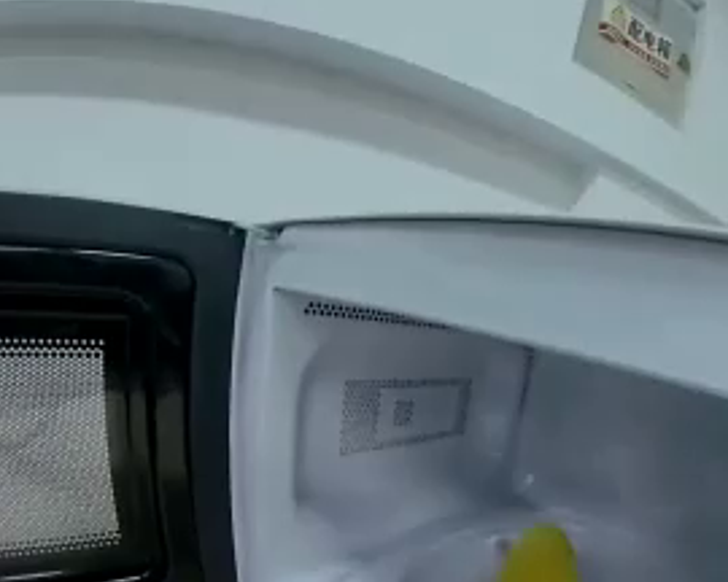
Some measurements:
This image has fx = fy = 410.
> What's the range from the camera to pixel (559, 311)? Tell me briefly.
The range from the camera to pixel (559, 311) is 9.0 cm.
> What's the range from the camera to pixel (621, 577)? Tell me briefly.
The range from the camera to pixel (621, 577) is 20.6 cm.
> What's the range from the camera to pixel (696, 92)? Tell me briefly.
The range from the camera to pixel (696, 92) is 101.2 cm.
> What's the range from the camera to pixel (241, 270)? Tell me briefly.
The range from the camera to pixel (241, 270) is 22.1 cm.
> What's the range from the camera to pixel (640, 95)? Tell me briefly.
The range from the camera to pixel (640, 95) is 101.0 cm.
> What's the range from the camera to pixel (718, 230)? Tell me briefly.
The range from the camera to pixel (718, 230) is 6.0 cm.
